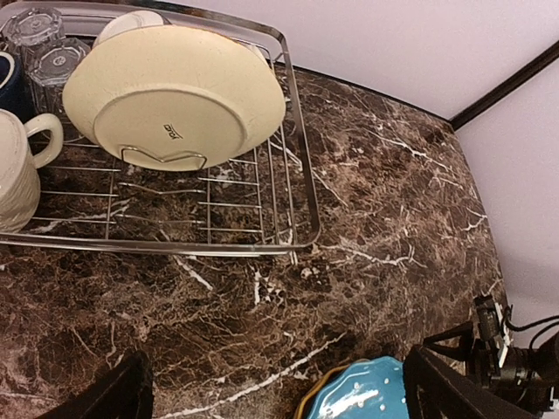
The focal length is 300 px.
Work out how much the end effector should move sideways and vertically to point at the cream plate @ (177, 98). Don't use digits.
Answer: left by seven centimetres, up by eight centimetres
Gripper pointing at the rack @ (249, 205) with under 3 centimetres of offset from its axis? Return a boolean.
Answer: false
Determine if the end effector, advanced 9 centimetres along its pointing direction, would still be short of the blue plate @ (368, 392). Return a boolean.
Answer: true
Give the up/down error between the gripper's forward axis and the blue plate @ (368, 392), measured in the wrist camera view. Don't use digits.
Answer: down by twenty-four centimetres
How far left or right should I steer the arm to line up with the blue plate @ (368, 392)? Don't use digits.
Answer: right by eleven centimetres
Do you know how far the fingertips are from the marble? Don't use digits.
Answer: twenty-four centimetres
